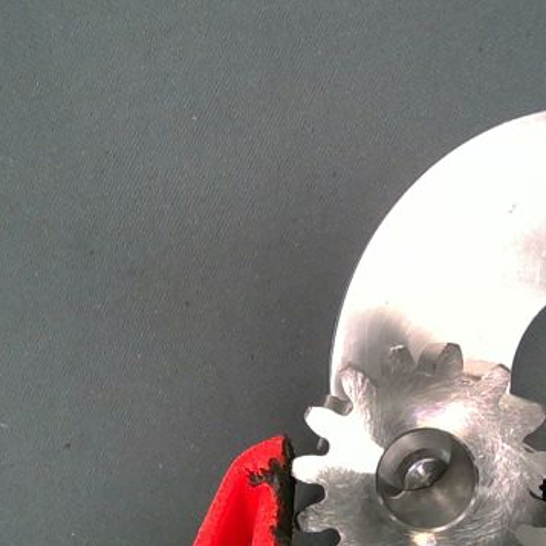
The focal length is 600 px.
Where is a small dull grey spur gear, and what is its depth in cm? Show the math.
Location: (430, 476)
Edges: (295, 459), (539, 494)
Span in pixels = √((539 − 295)² + (494 − 459)²) = 246 px
Physical span ≈ 3.7 cm
Distance = focal length × physical span ÷ span in pixels = 600 × 3.7 ÷ 246 = 9.0 cm
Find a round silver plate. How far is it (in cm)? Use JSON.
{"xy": [491, 237], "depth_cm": 14.5}
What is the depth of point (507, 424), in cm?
9.0
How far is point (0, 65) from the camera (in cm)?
13.6
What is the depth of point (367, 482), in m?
0.089
